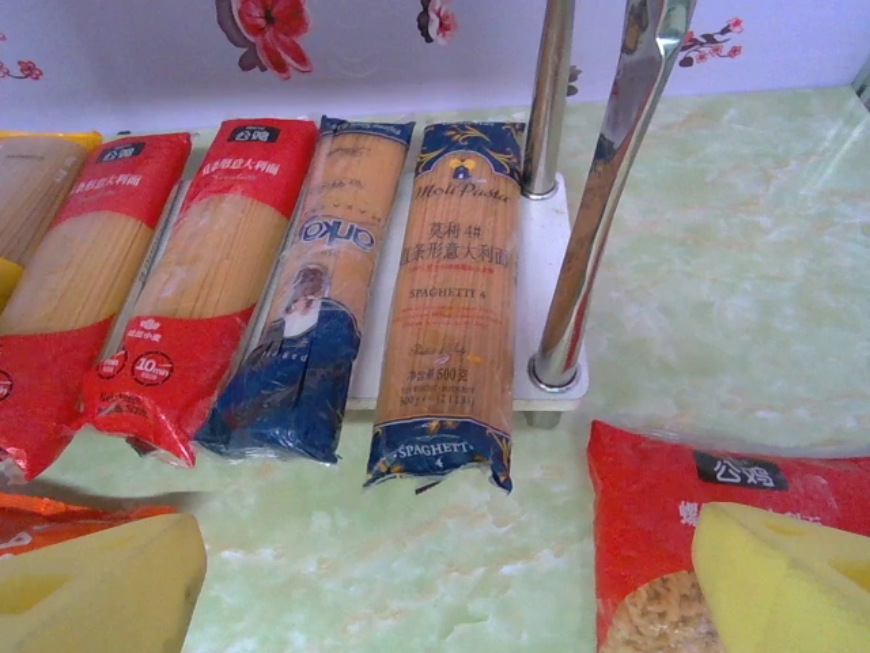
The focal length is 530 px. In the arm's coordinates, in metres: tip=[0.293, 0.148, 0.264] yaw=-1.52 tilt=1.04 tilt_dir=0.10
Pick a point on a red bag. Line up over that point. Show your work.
Red bag: pixel (680, 531)
Where the gripper would land: (487, 641)
Offset right in the image ~ 0.109 m
Offset up in the image ~ 0.047 m
Image right, in the arm's axes = (cos(yaw), sin(yaw)) = (cos(-1.52), sin(-1.52)) = (0.051, -0.999)
Image up, in the arm's axes = (-sin(yaw), cos(yaw)) = (0.999, 0.051)
Move = offset right * image right + offset up * image up = 0.109 * (0.051, -0.999) + 0.047 * (0.999, 0.051) = (0.053, -0.106) m
Target = tip + move = (0.293, 0.148) + (0.053, -0.106) = (0.346, 0.042) m
Length of the move = sqrt(0.053**2 + (-0.106)**2) = 0.119 m
Lined up already (within 0.02 m)? 0.119 >= 0.02, so no
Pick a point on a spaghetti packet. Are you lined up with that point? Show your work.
Spaghetti packet: pixel (456, 299)
Where the gripper would land: (487, 641)
Offset right in the image ~ -0.004 m
Offset up in the image ~ 0.168 m
Image right, in the arm's axes = (cos(yaw), sin(yaw)) = (cos(-1.52), sin(-1.52)) = (0.051, -0.999)
Image up, in the arm's axes = (-sin(yaw), cos(yaw)) = (0.999, 0.051)
Move = offset right * image right + offset up * image up = -0.004 * (0.051, -0.999) + 0.168 * (0.999, 0.051) = (0.168, 0.013) m
Target = tip + move = (0.293, 0.148) + (0.168, 0.013) = (0.461, 0.161) m
Length of the move = sqrt(0.168**2 + 0.013**2) = 0.169 m
Lined up (within 0.02 m)? 0.169 >= 0.02, so no
